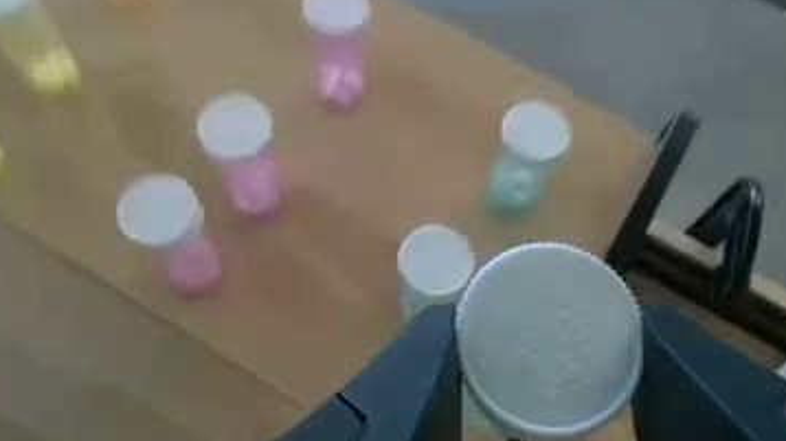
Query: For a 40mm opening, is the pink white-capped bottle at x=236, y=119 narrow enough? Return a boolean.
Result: true
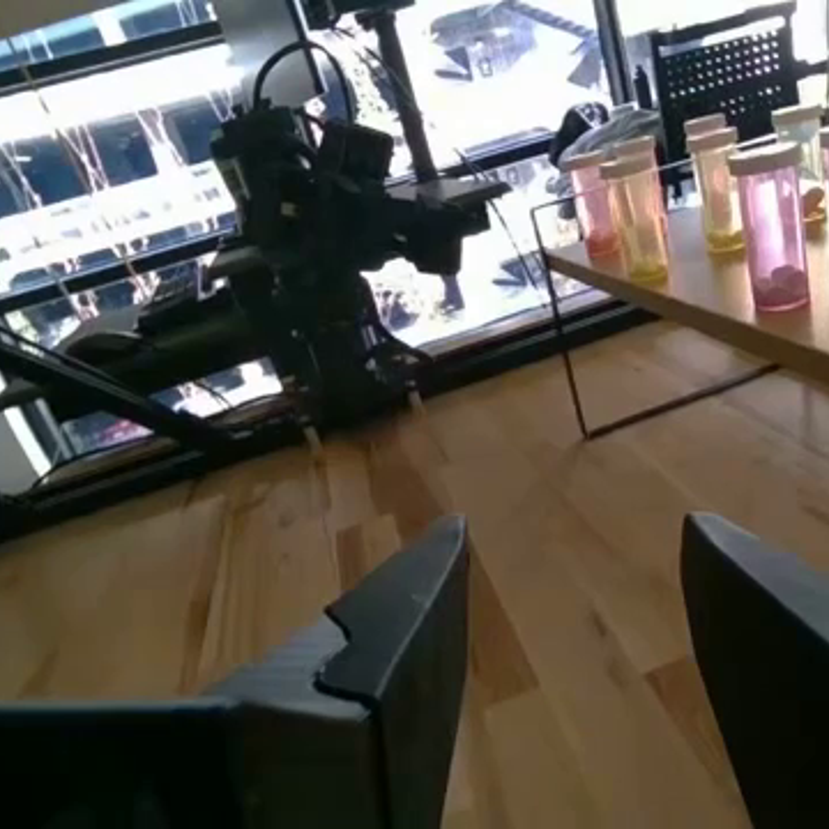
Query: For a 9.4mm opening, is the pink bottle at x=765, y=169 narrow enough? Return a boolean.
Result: false
